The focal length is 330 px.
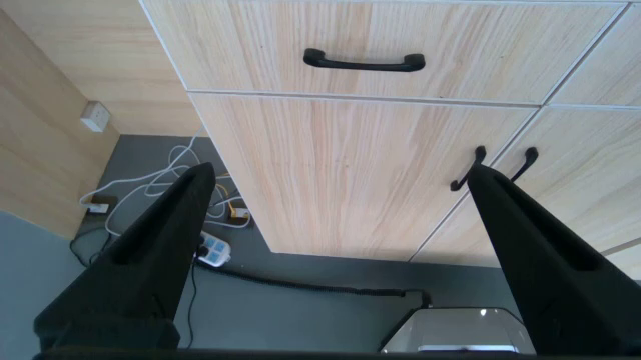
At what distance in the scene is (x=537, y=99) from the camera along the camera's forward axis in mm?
389

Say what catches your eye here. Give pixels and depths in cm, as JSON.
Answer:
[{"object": "pale wooden cabinet doors", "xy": [351, 170], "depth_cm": 56.1}]

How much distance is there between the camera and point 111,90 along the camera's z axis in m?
1.074

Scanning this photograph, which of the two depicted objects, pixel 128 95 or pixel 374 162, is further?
pixel 128 95

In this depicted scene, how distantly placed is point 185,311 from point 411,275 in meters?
0.709

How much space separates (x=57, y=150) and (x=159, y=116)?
31.7cm

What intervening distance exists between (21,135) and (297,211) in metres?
0.826

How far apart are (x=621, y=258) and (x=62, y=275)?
164.3 centimetres

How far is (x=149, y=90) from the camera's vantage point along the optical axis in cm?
106.0

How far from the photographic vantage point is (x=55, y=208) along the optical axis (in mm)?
1029

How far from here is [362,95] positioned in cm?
40.2

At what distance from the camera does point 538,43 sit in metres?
0.323

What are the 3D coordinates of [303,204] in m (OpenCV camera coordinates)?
(-0.031, 0.044, 0.697)

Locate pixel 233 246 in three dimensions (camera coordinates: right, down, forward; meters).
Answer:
(-0.278, 0.206, 1.084)

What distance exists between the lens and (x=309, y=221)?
2.561ft

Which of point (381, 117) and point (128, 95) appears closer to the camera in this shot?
point (381, 117)

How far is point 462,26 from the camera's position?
31.3 centimetres

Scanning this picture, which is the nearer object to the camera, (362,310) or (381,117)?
(381,117)
